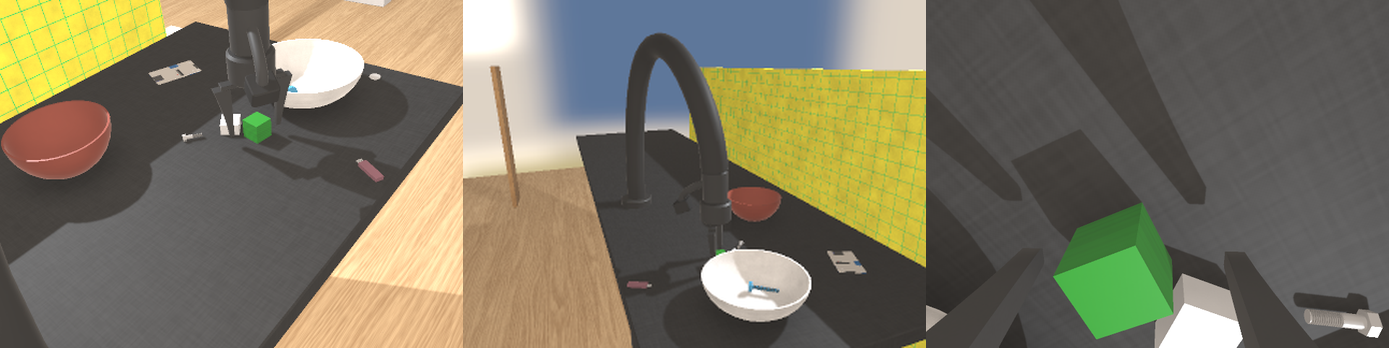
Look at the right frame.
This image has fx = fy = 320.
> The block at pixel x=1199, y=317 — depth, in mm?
~119 mm.
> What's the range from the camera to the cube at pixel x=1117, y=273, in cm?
~9.8 cm.
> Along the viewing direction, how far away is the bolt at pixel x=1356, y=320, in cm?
~13.1 cm.
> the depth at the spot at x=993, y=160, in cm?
~11.6 cm.
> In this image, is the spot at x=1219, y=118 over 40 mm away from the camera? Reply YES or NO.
YES.
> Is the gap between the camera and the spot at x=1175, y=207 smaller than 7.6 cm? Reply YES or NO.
NO.
